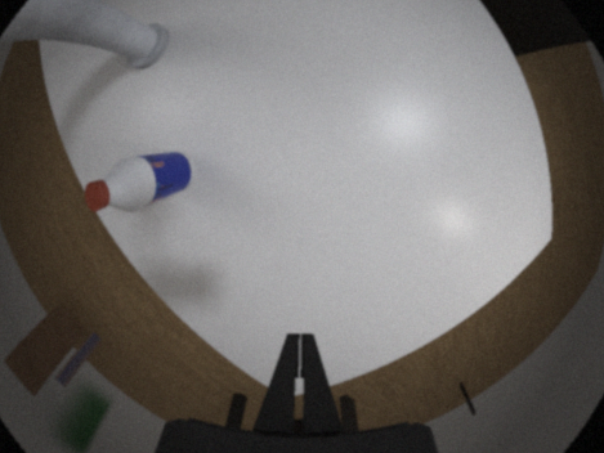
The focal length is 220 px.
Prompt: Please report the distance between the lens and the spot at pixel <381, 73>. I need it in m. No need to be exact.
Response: Roughly 0.25m

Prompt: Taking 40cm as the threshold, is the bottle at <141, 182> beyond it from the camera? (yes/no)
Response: No

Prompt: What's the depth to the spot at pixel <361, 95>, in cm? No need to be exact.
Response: Roughly 27cm

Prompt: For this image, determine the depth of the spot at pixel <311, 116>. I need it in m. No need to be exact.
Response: Roughly 0.28m

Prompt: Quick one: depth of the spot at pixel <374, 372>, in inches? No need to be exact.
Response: Roughly 56in

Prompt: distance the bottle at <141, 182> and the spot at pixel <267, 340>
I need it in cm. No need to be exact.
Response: Roughly 40cm

